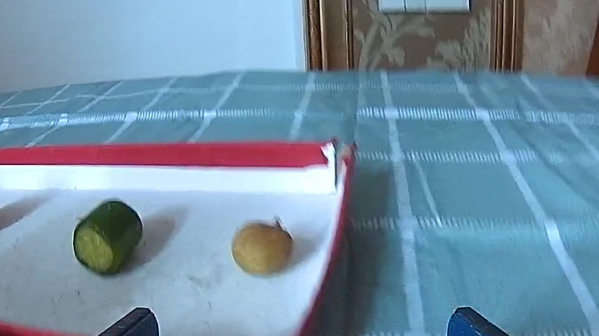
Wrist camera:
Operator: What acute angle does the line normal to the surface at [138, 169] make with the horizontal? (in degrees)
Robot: 19
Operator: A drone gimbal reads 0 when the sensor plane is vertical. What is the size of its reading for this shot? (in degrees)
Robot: 24
